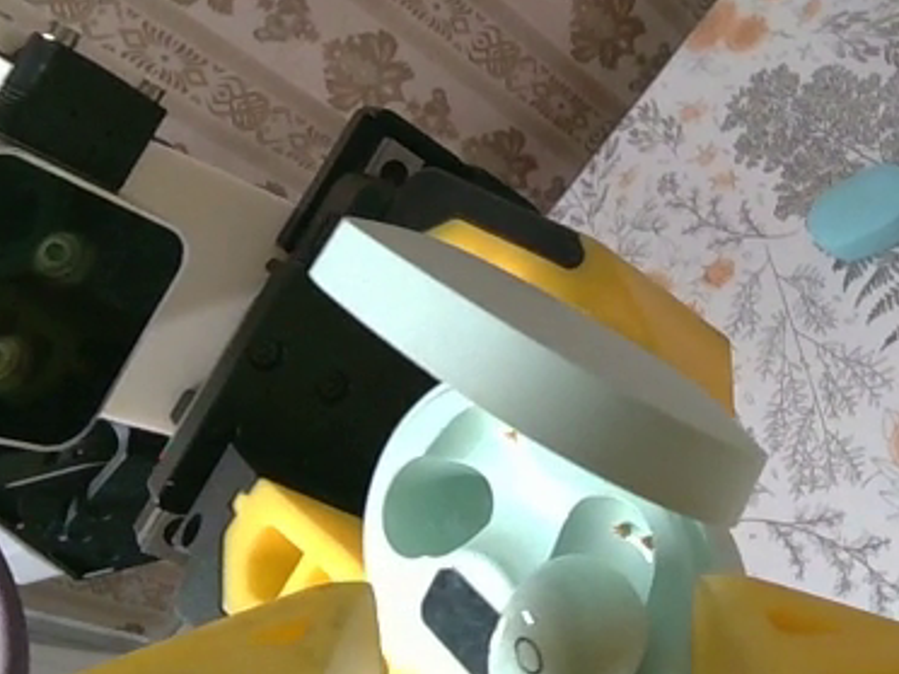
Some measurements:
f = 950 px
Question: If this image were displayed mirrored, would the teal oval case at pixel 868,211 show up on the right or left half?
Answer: left

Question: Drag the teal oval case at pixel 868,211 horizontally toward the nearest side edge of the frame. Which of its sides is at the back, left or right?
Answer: left

